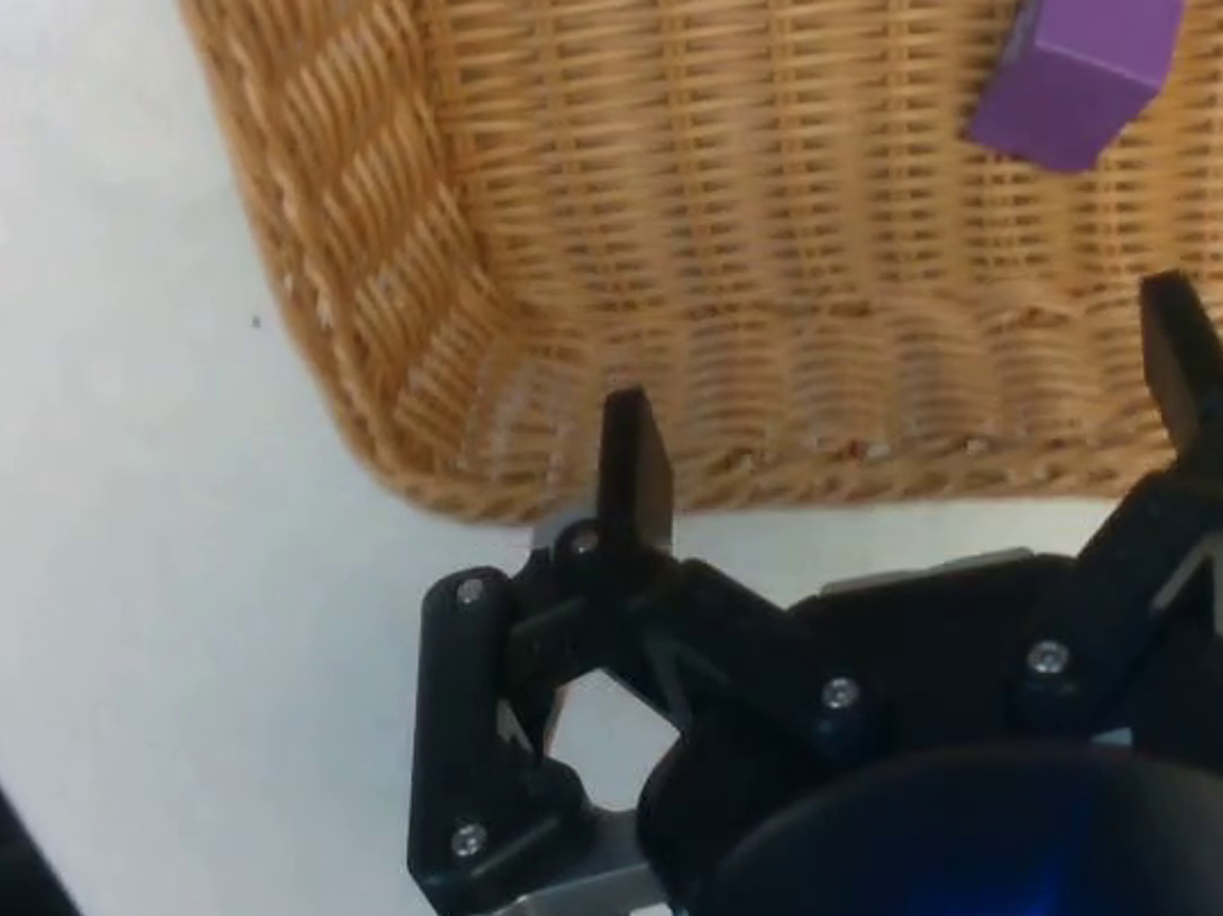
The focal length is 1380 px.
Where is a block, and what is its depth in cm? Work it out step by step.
Position in the image: (1085, 62)
Edges: (1009, 41), (1148, 102)
Span in pixels = sqrt((1148 - 1009)**2 + (102 - 41)**2) = 152 px
Actual span ~ 3.2 cm
Depth = focal length * actual span / span in pixels = 1380 * 3.2 / 152 = 29.1 cm
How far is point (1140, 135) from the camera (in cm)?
32.6
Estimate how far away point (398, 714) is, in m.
0.466
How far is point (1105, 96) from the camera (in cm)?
29.7
